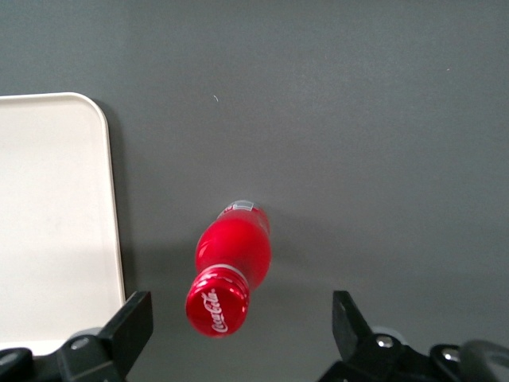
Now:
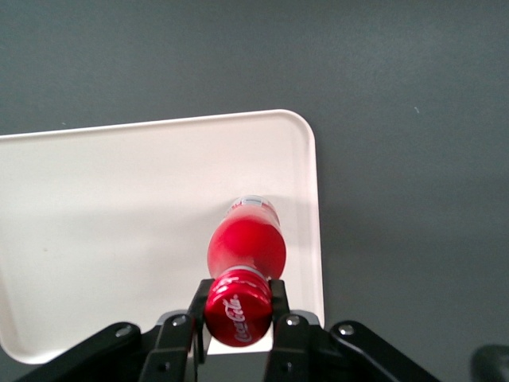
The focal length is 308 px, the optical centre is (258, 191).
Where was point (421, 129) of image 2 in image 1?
[222, 118]
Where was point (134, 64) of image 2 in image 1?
out of view
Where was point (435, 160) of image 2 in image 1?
[238, 150]
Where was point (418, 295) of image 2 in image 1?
hidden
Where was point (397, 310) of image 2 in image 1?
hidden
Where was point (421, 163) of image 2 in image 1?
[225, 153]
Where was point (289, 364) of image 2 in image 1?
on the gripper
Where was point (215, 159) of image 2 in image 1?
[13, 143]
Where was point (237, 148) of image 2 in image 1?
[35, 132]
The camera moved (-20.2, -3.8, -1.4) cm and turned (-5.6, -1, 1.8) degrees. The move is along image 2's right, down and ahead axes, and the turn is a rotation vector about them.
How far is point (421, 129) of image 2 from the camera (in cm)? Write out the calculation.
Match in image 1: (222, 118)
Lens distortion: small
Corrected for the turn = (222, 118) rotated by (5.6, 1, -1.8) degrees = (224, 87)
Disparity in x = 224 − 421 = -197 px
Pixels from centre = 224 − 258 = -34 px
Depth = (focal length × move right − pixels from centre × move ahead) / disparity = (308 × (-20.2) − (-34) × (-1.4)) / (-197) = (-6221.6 − 47.6) / (-197) = -6269.2 / (-197) = 31.8 cm
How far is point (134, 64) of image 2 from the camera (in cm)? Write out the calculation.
Match in image 1: out of view, so can't triangulate
Depth by eye ≈ 30.7 cm
